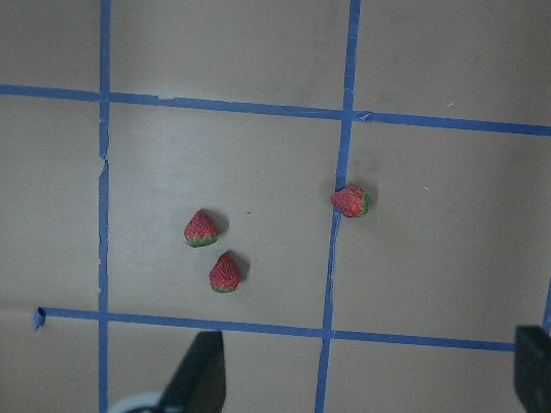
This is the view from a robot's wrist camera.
<question>how wide is the red strawberry @ (224, 274), more than 0.8 inches? (Y/N)</question>
<answer>Y</answer>
<question>How far does the red strawberry @ (224, 274) lie from the point of view of this shot?</question>
<answer>19.1 inches</answer>
